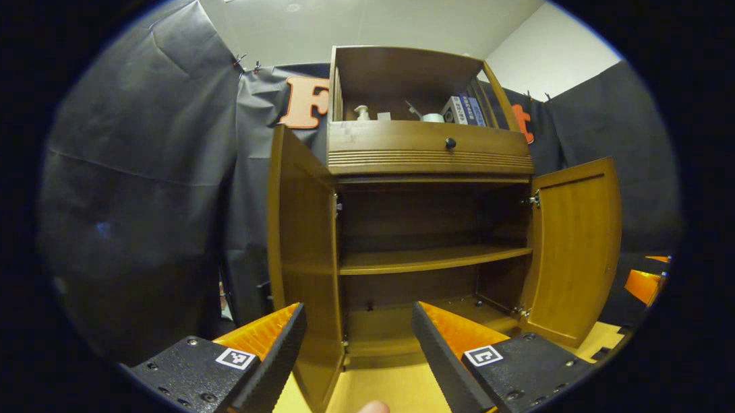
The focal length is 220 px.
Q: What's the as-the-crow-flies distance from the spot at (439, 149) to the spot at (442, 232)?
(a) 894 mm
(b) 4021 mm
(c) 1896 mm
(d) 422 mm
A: d
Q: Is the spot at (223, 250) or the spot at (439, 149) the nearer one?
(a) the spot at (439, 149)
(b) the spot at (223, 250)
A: a
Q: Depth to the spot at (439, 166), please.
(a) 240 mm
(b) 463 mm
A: b
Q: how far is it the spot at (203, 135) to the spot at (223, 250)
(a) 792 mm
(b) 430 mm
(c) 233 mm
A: b
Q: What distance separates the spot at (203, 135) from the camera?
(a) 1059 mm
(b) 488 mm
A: b
